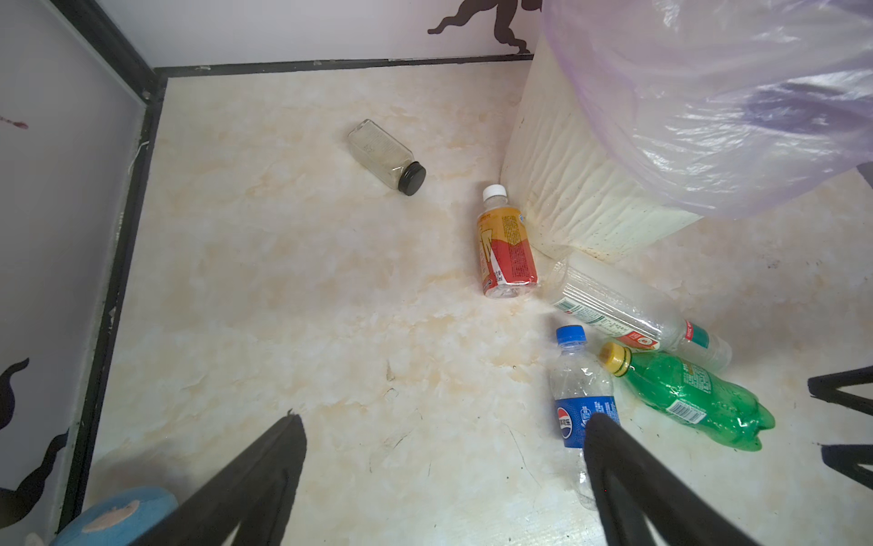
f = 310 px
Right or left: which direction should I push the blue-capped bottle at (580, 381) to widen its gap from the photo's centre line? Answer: right
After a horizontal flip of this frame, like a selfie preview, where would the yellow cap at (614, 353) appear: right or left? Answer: left
